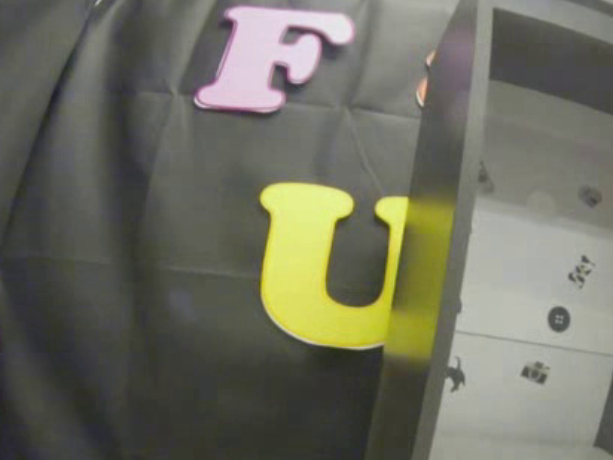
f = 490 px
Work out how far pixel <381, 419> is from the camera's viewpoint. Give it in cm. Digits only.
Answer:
54.0
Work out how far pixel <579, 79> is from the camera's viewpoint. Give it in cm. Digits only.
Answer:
60.8
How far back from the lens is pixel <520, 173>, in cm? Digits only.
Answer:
70.6
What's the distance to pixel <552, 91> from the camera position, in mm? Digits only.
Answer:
706
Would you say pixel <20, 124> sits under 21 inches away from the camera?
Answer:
No.
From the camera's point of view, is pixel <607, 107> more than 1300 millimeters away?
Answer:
No.
